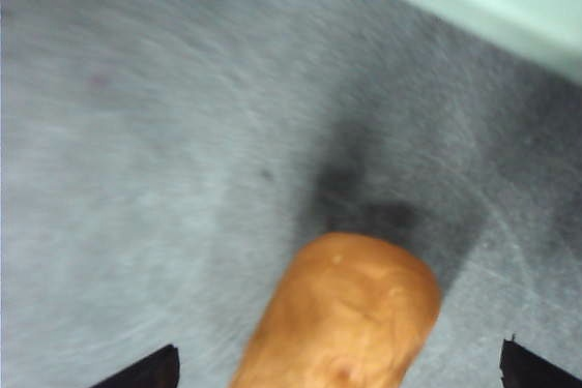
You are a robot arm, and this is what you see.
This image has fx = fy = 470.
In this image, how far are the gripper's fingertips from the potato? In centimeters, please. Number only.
0.4
